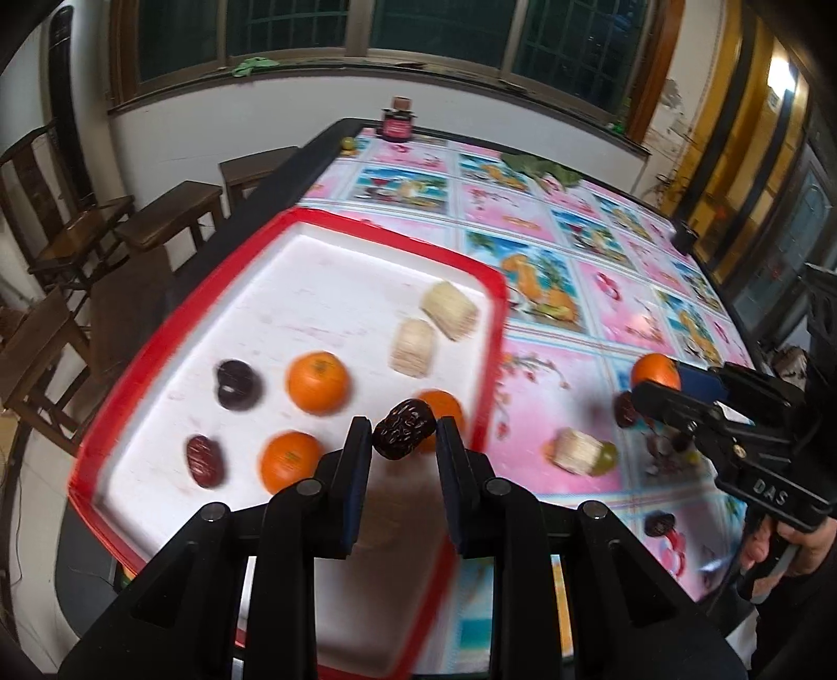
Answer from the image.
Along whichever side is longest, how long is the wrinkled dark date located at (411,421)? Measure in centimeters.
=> 2.6 centimeters
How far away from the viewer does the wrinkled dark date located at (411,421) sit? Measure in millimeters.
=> 119 millimeters
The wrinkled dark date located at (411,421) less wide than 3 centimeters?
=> yes
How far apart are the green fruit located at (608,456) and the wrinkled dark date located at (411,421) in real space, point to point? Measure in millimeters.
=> 151 millimeters
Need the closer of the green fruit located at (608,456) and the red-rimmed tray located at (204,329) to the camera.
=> the green fruit
